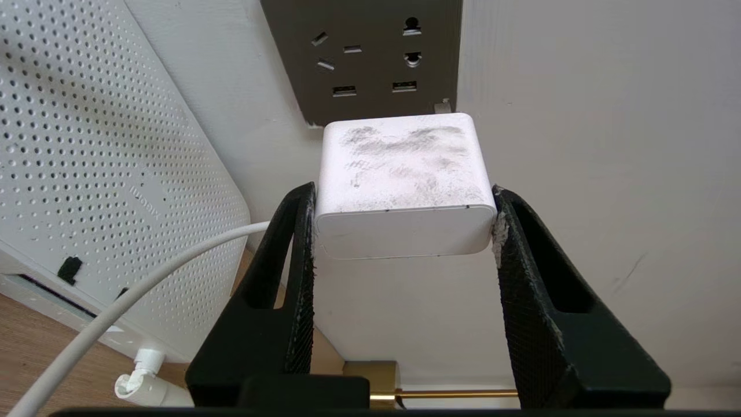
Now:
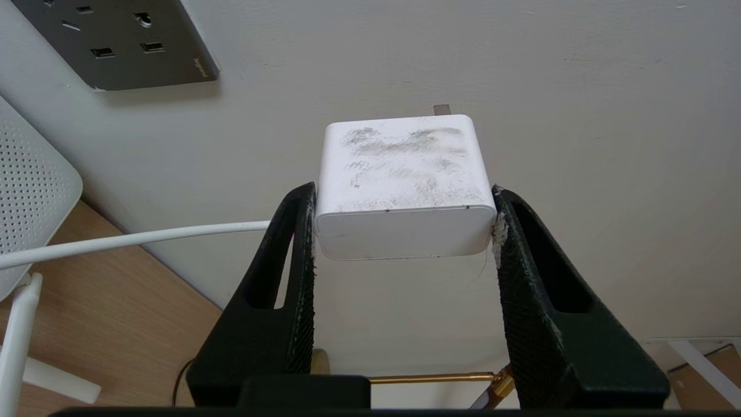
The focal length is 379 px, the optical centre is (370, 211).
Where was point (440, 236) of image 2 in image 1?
moved
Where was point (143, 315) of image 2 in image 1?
hidden
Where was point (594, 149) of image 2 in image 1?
out of view
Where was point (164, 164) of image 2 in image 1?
hidden
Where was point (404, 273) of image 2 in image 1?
hidden
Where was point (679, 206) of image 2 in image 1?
out of view
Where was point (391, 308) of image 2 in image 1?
[500, 325]
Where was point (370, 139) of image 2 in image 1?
moved
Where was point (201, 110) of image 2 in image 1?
hidden
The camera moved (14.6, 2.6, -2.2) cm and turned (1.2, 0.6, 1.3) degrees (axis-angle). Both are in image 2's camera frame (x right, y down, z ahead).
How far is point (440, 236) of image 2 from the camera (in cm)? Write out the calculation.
Same point in image 1: it moved, so can't triangulate
Depth ~ 12.4 cm
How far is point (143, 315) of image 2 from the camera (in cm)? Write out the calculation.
Same point in image 1: hidden, so can't triangulate
Depth ~ 41.7 cm
